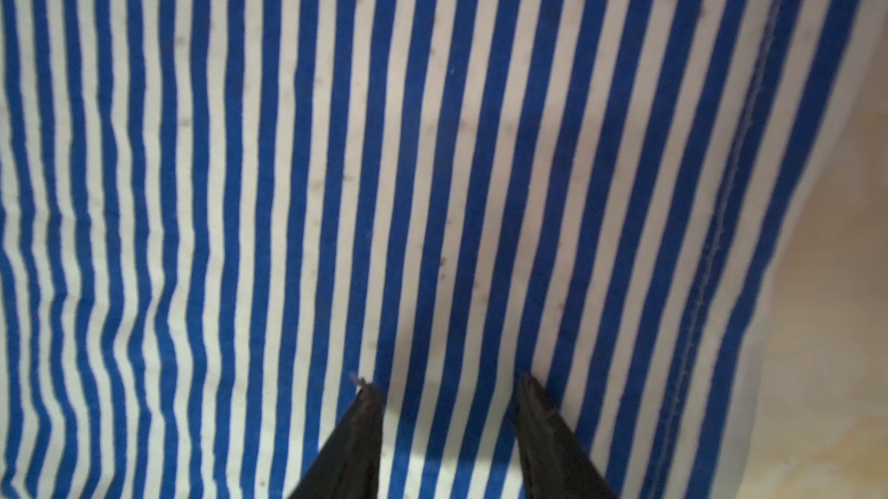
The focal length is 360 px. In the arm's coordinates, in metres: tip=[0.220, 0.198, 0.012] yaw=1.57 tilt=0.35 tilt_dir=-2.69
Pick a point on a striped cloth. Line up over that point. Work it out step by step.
Striped cloth: at (431, 144)
Spot straight below the gripper: (447, 388)
Offset right in the image ≈ -0.003 m
Offset up in the image ≈ 0.063 m
Image right, in the arm's axes = (cos(yaw), sin(yaw)) = (cos(1.57), sin(1.57)) = (0.001, 1.000)
Image up, in the arm's axes = (-sin(yaw), cos(yaw)) = (-1.000, 0.001)
Move = offset right · image right + offset up · image up = -0.003 · (0.001, 1.000) + 0.063 · (-1.000, 0.001) = (-0.063, -0.003) m
Target = tip + move = (0.220, 0.198) + (-0.063, -0.003) = (0.157, 0.195) m
Distance to move = √((-0.063)² + (-0.003)²) = 0.063 m
Already lined up (within 0.02 m)? 0.063 ≥ 0.02, so no
